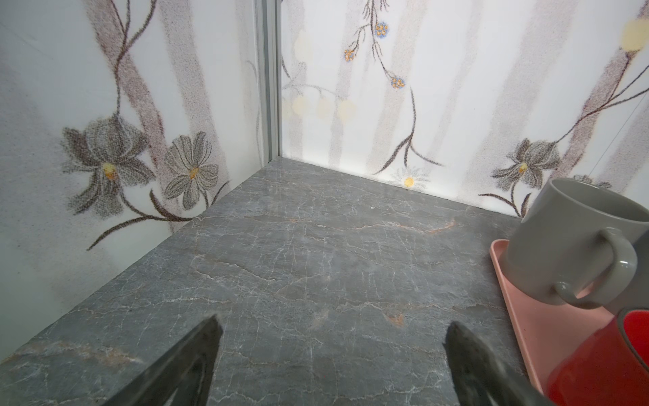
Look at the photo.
Query: Check whether the mug at (582, 224) lies right of the TCP. Yes or no?
Result: Yes
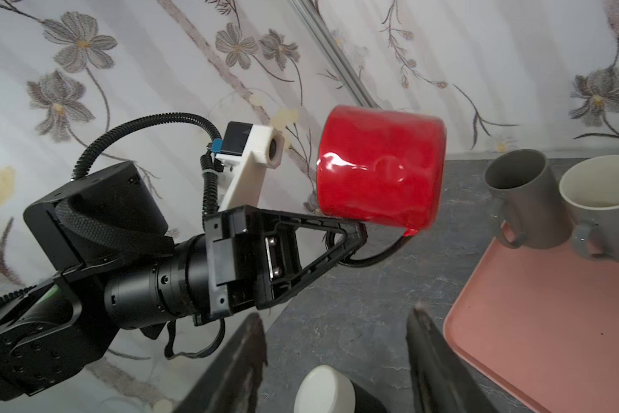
Query: Check whether the red mug at (380, 160) lies right of the TCP. Yes or no?
Result: Yes
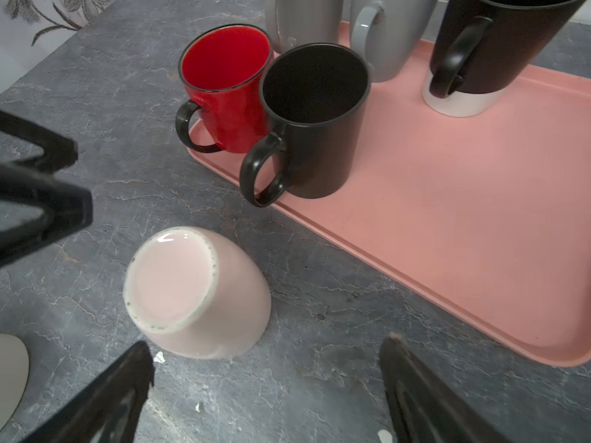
Query: Check whether the handle at (448, 80) lies right of the TCP. Yes or no?
Result: Yes
